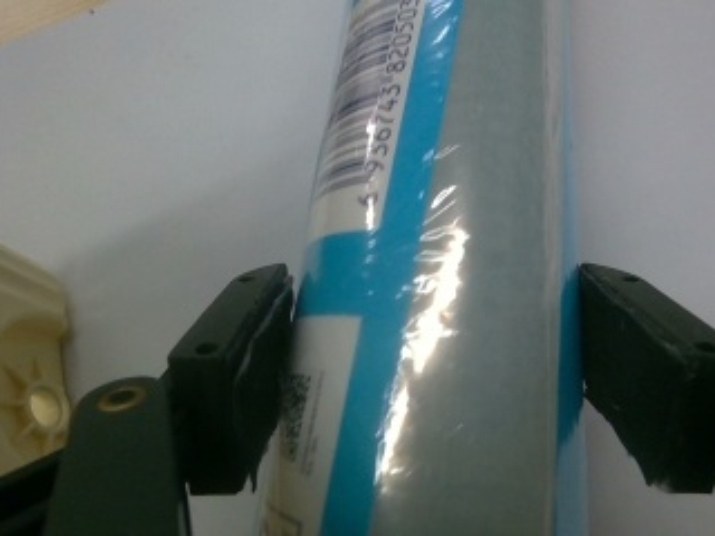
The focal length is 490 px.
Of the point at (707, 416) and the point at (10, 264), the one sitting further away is the point at (10, 264).
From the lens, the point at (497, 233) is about seven centimetres away.
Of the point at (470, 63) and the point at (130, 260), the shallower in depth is the point at (470, 63).
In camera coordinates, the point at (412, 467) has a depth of six centimetres.
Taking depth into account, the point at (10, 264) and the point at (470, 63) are fourteen centimetres apart.
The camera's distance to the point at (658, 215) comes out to thirteen centimetres.
